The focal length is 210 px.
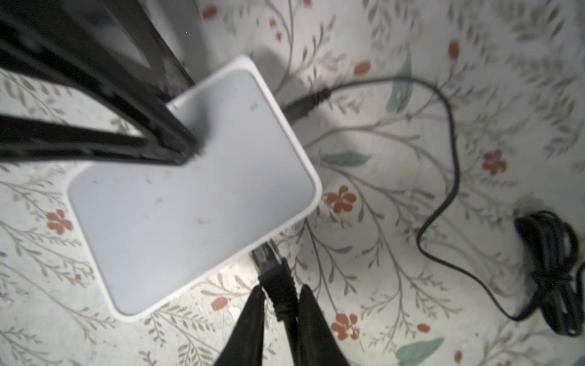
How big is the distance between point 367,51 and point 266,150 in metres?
0.078

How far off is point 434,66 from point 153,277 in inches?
6.68

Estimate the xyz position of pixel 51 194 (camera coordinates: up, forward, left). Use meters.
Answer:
(-0.009, 0.116, 0.131)

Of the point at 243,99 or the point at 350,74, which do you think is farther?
the point at 350,74

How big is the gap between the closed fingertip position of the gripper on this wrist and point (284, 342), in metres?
0.058

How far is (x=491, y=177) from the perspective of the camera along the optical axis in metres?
0.119

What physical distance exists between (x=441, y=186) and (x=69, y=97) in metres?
0.213

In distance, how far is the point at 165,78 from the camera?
0.308 ft

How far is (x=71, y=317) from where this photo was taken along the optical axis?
125mm

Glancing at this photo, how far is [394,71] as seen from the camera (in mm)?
111

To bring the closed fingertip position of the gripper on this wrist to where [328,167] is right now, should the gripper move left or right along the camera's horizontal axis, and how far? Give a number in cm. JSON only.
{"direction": "right", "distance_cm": 2.7}

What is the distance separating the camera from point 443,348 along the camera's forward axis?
0.131 m

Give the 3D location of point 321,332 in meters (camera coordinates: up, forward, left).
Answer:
(-0.048, 0.068, -0.013)

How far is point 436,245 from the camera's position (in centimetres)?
12.3

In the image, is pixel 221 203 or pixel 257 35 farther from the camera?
pixel 257 35

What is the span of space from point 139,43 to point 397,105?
5.00 inches

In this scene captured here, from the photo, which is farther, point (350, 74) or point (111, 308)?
point (350, 74)

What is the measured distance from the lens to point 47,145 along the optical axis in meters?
0.062

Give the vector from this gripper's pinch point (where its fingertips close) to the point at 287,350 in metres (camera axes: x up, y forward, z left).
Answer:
(-0.051, 0.035, -0.005)

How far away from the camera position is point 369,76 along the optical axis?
0.366ft

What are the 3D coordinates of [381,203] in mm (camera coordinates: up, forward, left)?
(-14, 120, -58)

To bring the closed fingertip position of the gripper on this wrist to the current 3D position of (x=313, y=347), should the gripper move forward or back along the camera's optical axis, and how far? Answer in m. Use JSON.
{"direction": "back", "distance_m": 0.030}

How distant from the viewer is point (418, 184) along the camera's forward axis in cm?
11.9

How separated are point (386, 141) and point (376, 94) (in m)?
0.025

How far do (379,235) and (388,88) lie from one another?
0.258 feet
